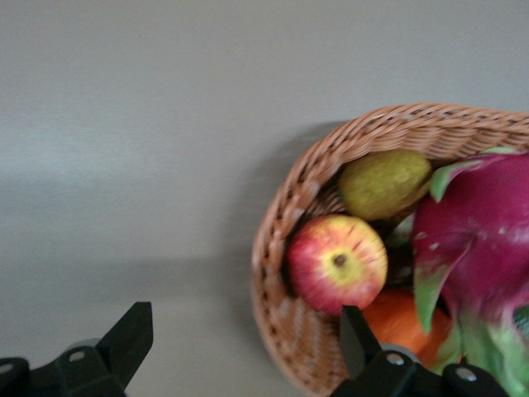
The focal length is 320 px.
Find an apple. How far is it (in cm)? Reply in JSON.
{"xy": [336, 255], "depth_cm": 21.8}
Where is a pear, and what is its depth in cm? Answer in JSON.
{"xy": [383, 184], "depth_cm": 22.1}
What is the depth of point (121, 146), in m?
0.267
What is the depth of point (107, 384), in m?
0.084
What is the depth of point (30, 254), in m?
0.270
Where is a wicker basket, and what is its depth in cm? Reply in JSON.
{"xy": [300, 335], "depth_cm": 24.9}
